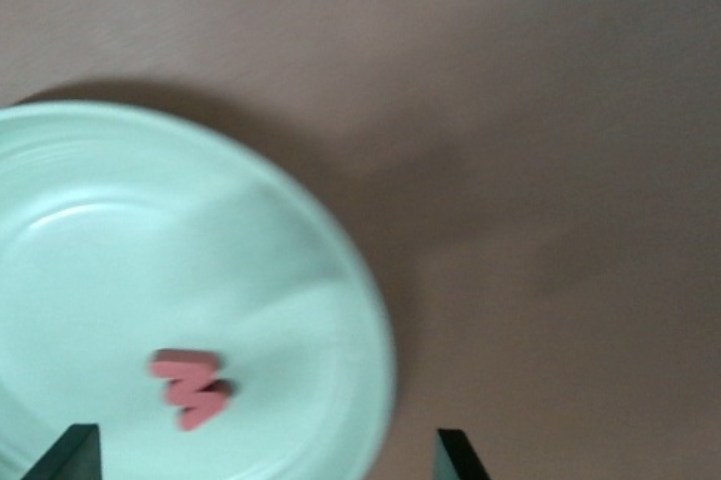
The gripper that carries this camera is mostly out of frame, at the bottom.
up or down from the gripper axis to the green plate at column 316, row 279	up
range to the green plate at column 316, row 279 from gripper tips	6 cm
